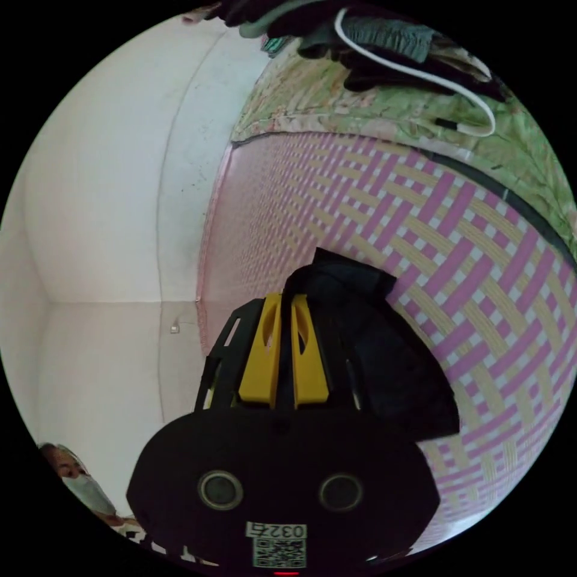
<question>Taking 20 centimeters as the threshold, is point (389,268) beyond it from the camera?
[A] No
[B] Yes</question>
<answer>[A]</answer>
